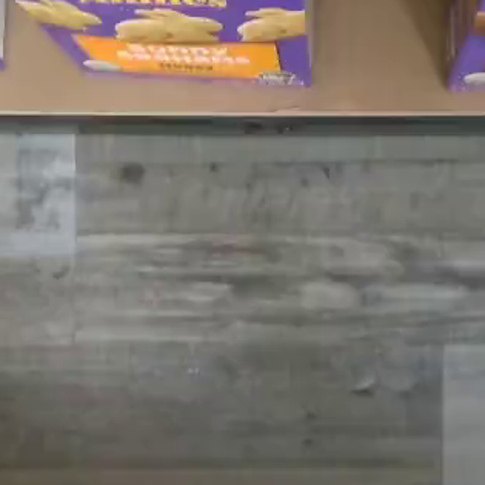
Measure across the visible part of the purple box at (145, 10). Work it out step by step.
True span ~ 13.4 cm
Edge pixels: (26, 10), (307, 10)
Span in the image = 307 - 26 = 281 px
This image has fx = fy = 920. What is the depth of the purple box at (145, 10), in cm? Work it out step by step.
Depth = focal length * true span / span in the image = 920 * 13.4 / 281 = 43.9 cm
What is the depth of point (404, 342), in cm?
61.8
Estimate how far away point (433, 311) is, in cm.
61.8
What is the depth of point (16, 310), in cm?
62.8
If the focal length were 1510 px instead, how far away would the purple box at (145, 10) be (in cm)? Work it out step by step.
Depth = focal length * true span / span in the image = 1510 * 13.4 / 281 = 72.0 cm
